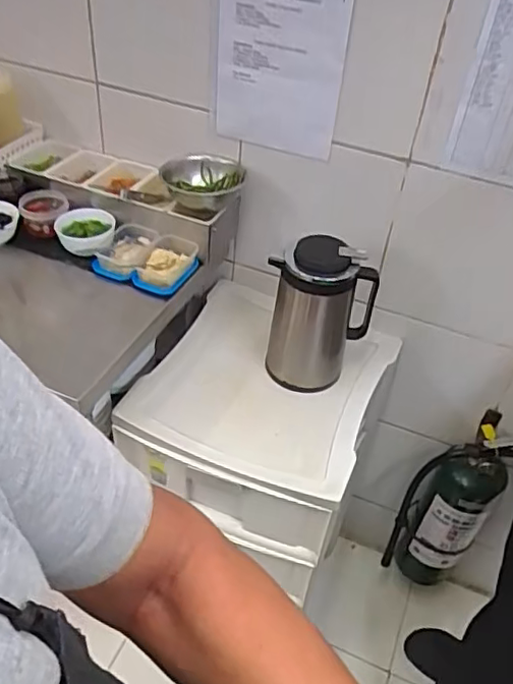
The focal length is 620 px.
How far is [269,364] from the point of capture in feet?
3.749

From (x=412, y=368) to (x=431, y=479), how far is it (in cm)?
24.2

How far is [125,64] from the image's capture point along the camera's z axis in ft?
3.731

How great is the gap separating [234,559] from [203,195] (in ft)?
2.754

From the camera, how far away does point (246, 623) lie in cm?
34.5

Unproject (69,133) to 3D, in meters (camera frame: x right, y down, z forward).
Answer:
(-0.394, -0.437, 1.313)

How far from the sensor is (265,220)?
3.837ft

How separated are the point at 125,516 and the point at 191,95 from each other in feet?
3.154

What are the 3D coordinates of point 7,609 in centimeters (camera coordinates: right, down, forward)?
(-9.6, 10.3, 23.1)

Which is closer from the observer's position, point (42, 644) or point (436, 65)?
point (42, 644)

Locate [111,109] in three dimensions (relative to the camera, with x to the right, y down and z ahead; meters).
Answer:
(-0.282, -0.449, 1.213)

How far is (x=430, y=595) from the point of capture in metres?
1.534

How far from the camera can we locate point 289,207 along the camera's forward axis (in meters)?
1.152

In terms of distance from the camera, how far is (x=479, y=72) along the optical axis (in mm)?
922

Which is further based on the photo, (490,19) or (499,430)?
(499,430)

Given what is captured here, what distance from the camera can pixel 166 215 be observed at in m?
1.133

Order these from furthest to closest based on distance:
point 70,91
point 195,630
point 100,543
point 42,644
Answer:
1. point 70,91
2. point 195,630
3. point 100,543
4. point 42,644

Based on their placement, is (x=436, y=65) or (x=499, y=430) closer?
(x=436, y=65)

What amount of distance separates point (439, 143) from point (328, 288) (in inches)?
12.45

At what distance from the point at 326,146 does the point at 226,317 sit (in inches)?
14.49

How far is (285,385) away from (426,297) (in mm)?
316

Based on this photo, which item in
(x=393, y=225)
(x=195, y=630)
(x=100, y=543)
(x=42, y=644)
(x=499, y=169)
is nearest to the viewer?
(x=42, y=644)

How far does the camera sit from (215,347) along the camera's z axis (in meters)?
1.231
